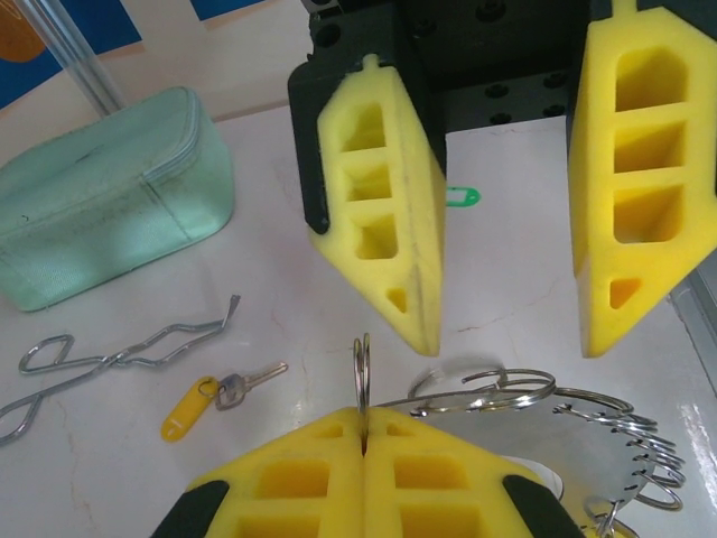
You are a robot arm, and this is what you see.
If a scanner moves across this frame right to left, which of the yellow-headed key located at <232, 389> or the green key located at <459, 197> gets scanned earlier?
The green key.

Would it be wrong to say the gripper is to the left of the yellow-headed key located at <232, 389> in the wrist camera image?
Yes.

